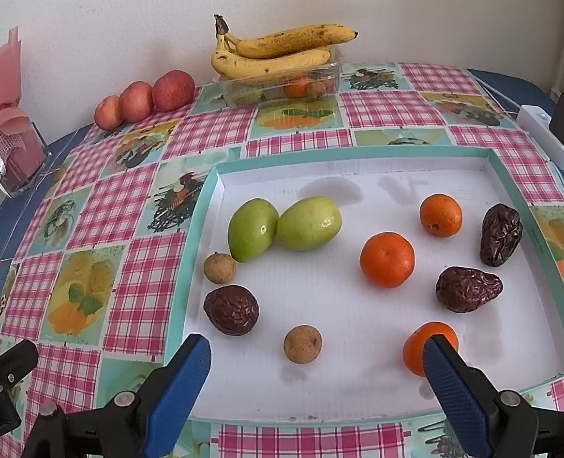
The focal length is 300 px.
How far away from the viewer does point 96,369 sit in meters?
0.207

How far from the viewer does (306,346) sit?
6.86 inches

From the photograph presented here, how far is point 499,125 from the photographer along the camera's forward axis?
300 mm

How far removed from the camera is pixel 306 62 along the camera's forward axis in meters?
0.368

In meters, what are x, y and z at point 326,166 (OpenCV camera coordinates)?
(0.043, -0.062, 0.287)

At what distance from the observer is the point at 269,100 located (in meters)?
0.418

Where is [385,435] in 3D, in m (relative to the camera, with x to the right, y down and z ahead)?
(0.062, 0.129, 0.144)

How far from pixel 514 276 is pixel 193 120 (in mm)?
457

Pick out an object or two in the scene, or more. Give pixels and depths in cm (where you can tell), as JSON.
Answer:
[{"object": "clear plastic punnet", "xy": [282, 87]}, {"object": "shallow white teal-rimmed tray", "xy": [355, 312], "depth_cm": 20.0}]

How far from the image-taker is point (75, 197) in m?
0.383

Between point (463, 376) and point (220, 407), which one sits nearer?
point (463, 376)

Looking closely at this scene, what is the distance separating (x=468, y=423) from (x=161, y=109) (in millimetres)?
567

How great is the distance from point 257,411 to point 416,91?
46.5cm

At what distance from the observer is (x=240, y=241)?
226 mm

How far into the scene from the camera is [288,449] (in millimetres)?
150

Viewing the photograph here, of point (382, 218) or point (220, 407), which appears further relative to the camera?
point (382, 218)

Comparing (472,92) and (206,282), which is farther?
(472,92)

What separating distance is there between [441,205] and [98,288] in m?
0.331
